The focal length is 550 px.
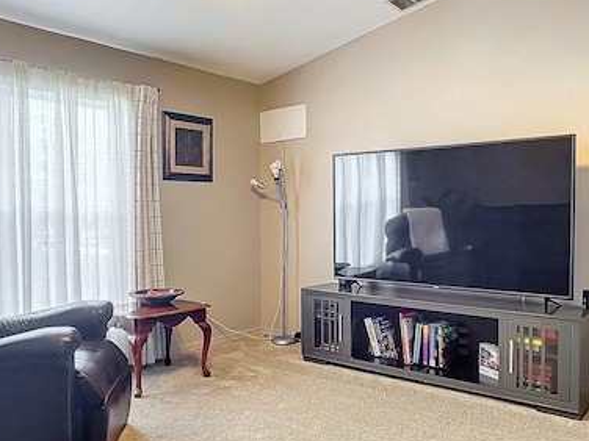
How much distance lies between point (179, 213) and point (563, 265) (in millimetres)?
2616

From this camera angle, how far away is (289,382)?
11.4ft

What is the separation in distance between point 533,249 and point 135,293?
2409mm

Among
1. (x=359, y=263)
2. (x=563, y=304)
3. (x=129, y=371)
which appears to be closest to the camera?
(x=129, y=371)

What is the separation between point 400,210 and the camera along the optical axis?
3634 mm

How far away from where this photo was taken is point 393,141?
159 inches

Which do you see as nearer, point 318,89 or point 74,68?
point 74,68

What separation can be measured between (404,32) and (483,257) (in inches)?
68.7

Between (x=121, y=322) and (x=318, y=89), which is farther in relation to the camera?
(x=318, y=89)

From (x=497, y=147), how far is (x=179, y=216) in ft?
7.57

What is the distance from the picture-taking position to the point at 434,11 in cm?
380

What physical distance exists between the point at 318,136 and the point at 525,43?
5.43 feet

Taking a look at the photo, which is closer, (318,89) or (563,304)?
(563,304)

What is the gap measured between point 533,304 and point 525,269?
0.24m

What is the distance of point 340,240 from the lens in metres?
3.97

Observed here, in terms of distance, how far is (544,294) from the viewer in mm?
3082

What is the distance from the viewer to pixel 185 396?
126 inches

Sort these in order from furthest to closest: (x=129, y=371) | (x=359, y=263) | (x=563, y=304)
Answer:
(x=359, y=263) → (x=563, y=304) → (x=129, y=371)

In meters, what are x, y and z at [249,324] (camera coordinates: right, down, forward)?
(-0.39, 0.90, 4.76)

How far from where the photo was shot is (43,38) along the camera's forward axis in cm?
329

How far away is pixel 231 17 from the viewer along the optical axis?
137 inches

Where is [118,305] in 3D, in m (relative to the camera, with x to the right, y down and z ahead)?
(-1.20, 0.58, 3.71)

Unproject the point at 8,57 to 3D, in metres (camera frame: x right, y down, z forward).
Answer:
(-1.68, -0.96, 3.12)
